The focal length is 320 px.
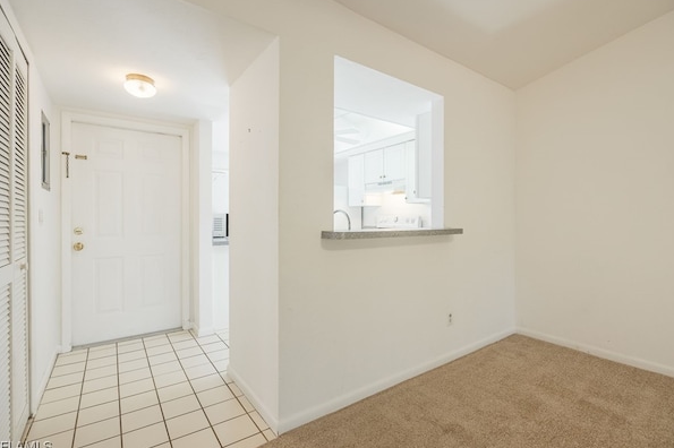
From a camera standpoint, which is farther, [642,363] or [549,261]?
[549,261]

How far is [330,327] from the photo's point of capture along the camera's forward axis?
6.10 feet

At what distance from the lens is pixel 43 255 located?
2.14m

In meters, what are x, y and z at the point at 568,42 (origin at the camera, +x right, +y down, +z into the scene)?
(1.76, -1.39, 2.46)

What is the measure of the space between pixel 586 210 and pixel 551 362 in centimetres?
124

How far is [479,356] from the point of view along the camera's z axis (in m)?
2.58

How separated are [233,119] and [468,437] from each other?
235 centimetres

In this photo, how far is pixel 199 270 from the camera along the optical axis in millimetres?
3107

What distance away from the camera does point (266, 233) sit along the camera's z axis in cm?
179

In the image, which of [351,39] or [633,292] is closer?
[351,39]

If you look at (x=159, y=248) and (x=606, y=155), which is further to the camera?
(x=159, y=248)

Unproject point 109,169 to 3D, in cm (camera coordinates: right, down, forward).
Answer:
(-207, -50, 293)

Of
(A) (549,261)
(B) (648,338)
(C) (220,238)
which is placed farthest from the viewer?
(C) (220,238)

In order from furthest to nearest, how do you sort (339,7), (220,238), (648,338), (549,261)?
(220,238), (549,261), (648,338), (339,7)

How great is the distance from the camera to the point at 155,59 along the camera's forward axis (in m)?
1.90

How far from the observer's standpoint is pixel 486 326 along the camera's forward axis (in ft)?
9.27

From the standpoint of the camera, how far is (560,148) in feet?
9.14

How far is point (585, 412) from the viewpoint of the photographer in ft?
6.07

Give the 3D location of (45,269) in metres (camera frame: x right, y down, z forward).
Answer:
(-1.98, 0.31, 2.21)

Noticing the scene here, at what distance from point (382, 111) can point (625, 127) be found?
183cm

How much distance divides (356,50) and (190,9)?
916 mm

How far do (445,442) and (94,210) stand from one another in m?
3.20

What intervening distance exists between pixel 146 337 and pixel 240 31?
280 centimetres
